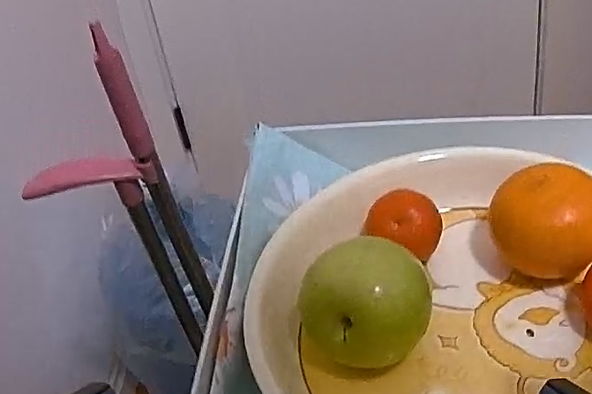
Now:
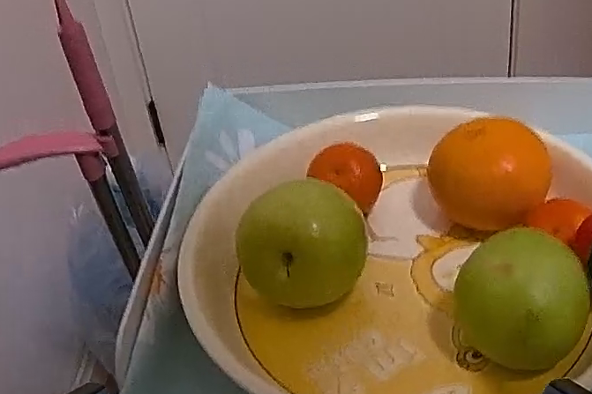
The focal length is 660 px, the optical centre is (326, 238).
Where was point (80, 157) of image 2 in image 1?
[118, 183]
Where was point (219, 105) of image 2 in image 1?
[272, 147]
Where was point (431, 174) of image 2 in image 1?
[491, 220]
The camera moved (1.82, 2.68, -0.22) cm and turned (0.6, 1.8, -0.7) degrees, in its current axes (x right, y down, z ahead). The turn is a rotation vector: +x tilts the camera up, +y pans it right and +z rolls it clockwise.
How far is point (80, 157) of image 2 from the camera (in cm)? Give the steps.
Match in image 1: (118, 183)
Lens distortion: too large to triangulate
Depth by eye ≈ 50.8 cm
